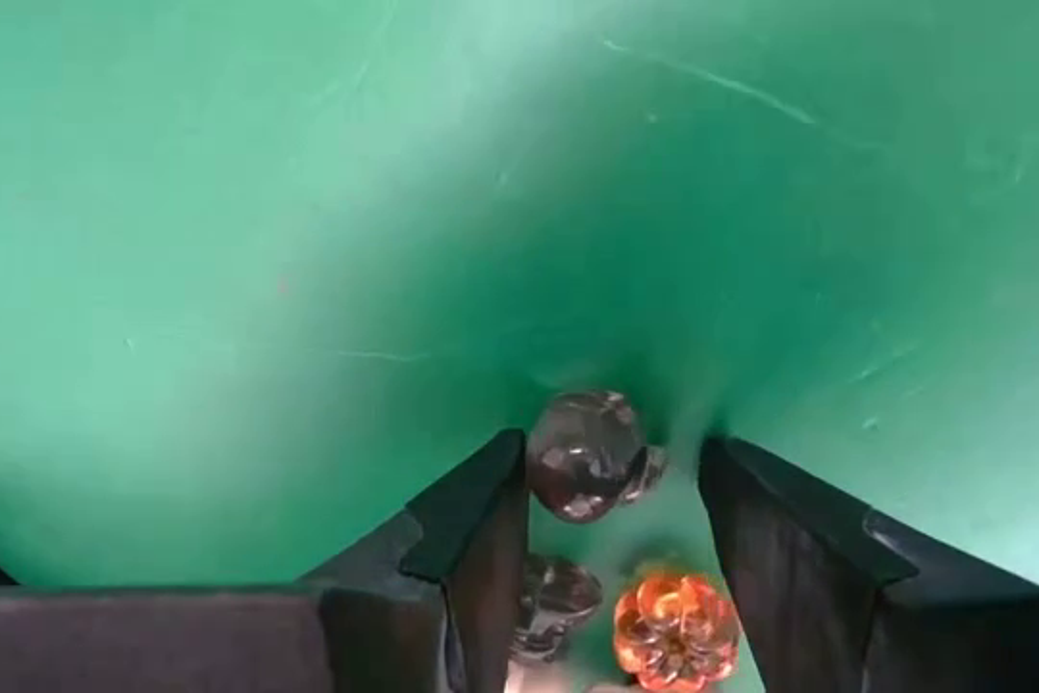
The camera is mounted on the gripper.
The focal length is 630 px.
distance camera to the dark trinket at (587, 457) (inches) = 3.6
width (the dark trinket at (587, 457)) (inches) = 0.8
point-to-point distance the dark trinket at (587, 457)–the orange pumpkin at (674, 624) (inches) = 1.7
